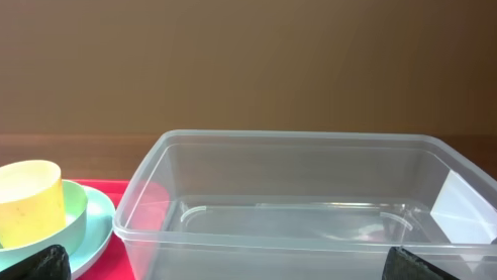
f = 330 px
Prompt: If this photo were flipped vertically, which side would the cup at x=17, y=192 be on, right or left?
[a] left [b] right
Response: a

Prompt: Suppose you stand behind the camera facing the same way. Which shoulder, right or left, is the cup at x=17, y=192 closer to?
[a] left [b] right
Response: a

